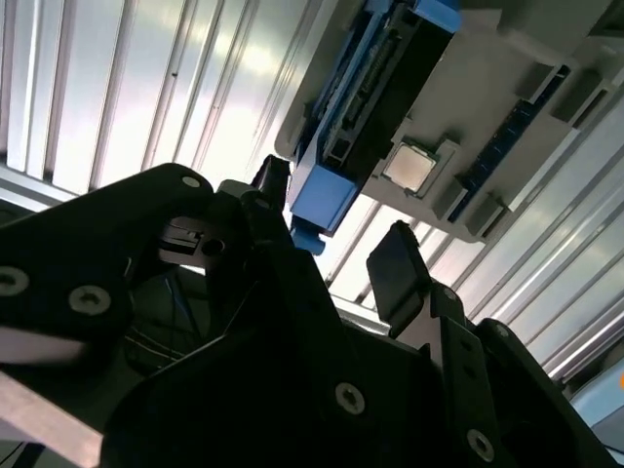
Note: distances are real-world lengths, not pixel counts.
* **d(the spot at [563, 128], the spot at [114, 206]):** 33.8 cm
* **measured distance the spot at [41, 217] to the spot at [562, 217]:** 39.9 cm
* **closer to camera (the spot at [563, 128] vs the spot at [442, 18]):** the spot at [442, 18]
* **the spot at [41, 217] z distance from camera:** 7.2 cm
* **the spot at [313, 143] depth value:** 19.9 cm
